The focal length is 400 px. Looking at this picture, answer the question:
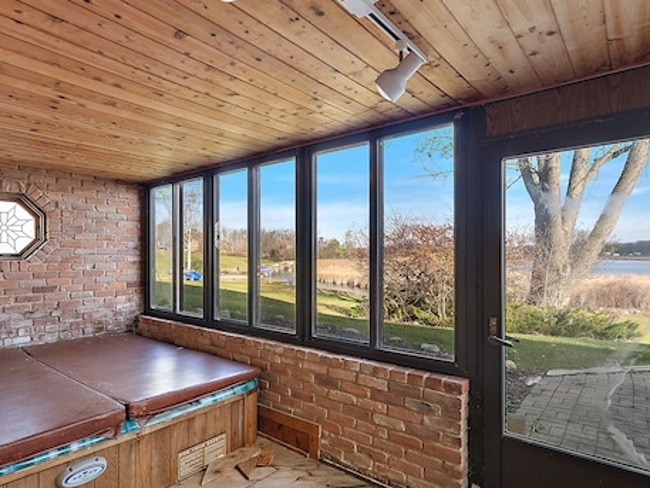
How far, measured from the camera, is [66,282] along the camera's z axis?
3.97 m

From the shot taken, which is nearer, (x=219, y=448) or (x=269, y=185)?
(x=219, y=448)

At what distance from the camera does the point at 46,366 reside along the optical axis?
3.03 metres

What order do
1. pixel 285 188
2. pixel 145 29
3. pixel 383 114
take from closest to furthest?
1. pixel 145 29
2. pixel 383 114
3. pixel 285 188

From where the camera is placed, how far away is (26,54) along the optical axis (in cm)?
167

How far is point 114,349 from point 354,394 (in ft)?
7.86

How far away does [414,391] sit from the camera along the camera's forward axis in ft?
8.20

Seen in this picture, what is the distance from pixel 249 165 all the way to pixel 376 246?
1.48m

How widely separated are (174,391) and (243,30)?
216 centimetres

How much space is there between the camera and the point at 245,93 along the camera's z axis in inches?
86.8

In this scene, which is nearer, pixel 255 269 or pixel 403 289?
pixel 403 289

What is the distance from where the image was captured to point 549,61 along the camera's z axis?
6.42ft

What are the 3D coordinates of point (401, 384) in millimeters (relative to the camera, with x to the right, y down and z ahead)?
(476, 896, 2548)

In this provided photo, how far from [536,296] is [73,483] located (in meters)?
2.73

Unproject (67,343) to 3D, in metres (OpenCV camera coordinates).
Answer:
(-2.60, 1.00, 3.81)

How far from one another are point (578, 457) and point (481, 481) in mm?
541

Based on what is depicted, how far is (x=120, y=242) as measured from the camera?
14.6 ft

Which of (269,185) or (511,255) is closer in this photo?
(511,255)

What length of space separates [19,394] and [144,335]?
1989mm

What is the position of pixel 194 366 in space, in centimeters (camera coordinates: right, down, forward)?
(-108, 100, 316)

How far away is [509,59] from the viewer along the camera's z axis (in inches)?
75.6

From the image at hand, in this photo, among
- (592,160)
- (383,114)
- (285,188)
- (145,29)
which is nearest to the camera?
(145,29)

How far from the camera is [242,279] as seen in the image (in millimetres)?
3695
